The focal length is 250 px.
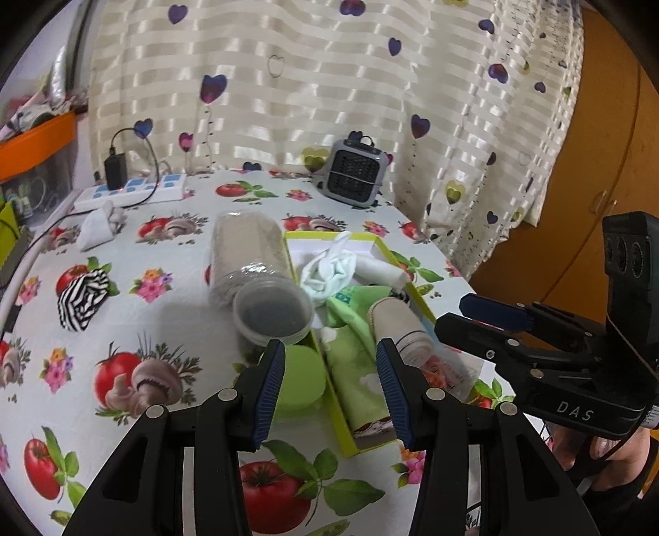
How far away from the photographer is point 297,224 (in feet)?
1.381

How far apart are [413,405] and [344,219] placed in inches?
16.92

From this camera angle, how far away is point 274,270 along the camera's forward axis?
238 mm

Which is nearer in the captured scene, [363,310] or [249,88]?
[363,310]

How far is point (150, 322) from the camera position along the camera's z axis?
8.72 inches

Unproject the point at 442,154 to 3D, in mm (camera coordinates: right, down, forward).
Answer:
(280, -311, 528)

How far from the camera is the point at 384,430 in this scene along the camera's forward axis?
0.584 ft

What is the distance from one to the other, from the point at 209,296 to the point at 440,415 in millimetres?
268

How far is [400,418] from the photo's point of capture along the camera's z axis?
7.6cm

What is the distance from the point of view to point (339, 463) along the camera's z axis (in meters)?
0.175

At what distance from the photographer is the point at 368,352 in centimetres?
22.9

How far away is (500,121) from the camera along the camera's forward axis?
0.511 metres

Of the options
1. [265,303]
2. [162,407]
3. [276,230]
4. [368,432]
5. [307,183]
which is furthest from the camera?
[307,183]

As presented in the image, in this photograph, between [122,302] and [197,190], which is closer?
[122,302]

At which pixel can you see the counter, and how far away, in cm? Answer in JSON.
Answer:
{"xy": [173, 313], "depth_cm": 23.8}

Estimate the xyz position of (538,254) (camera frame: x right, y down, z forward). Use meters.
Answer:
(0.813, -0.099, 0.731)

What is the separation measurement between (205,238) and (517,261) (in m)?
1.055

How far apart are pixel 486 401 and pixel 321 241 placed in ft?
1.039

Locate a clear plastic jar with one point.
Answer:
[255,272]
